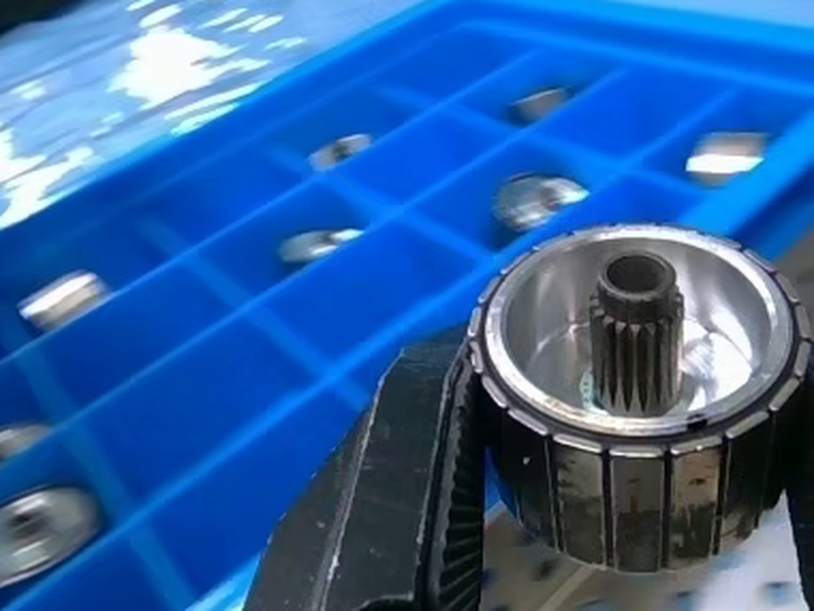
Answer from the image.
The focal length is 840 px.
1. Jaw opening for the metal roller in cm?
2.9
